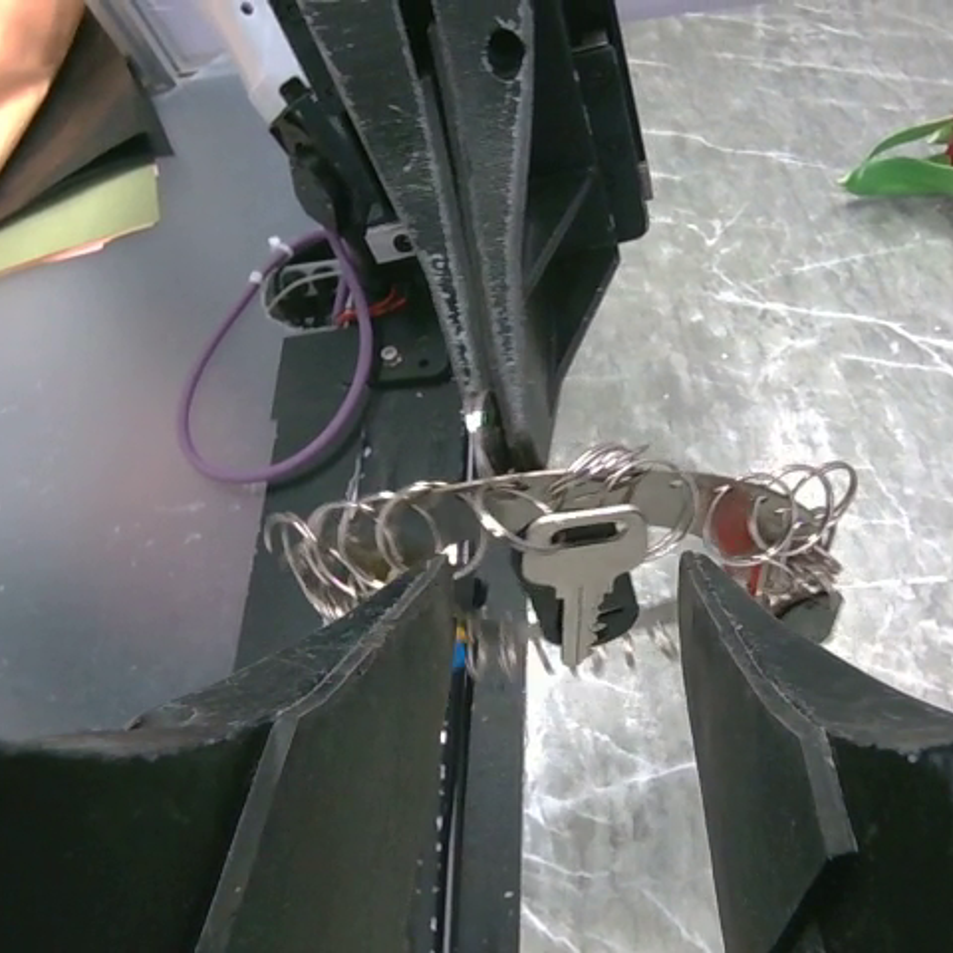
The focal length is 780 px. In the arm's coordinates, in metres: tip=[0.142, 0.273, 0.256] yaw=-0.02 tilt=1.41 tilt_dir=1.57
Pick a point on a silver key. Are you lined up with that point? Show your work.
Silver key: pixel (582, 570)
Going straight down, the gripper lands at: (565, 577)
Offset right in the image ~ 0.003 m
Offset up in the image ~ 0.001 m
Image right, in the arm's axes = (cos(yaw), sin(yaw)) = (cos(-0.02), sin(-0.02)) = (1.000, -0.020)
Image up, in the arm's axes = (-sin(yaw), cos(yaw)) = (0.020, 1.000)
Move = offset right * image right + offset up * image up = 0.003 * (1.000, -0.020) + 0.001 * (0.020, 1.000) = (0.003, 0.001) m
New position = tip + move = (0.142, 0.273) + (0.003, 0.001) = (0.145, 0.274) m
Length of the move = sqrt(0.003**2 + 0.001**2) = 0.003 m
Lined up (within 0.02 m)? 0.003 < 0.02, so yes
